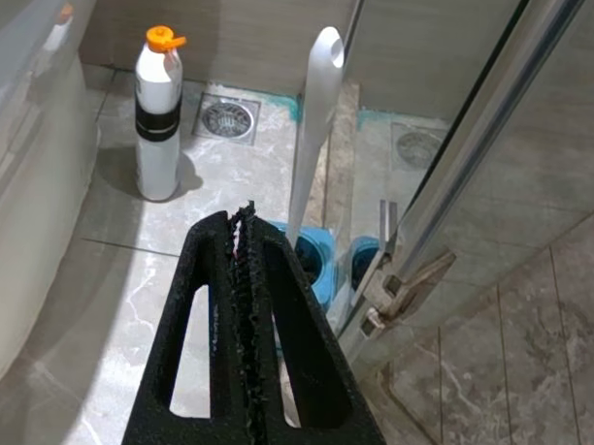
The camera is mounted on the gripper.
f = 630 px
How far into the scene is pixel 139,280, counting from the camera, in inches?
31.1 in.
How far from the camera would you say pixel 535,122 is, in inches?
14.5 in.
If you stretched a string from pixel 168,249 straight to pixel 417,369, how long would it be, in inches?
13.6 in.
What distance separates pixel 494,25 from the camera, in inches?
14.9 in.
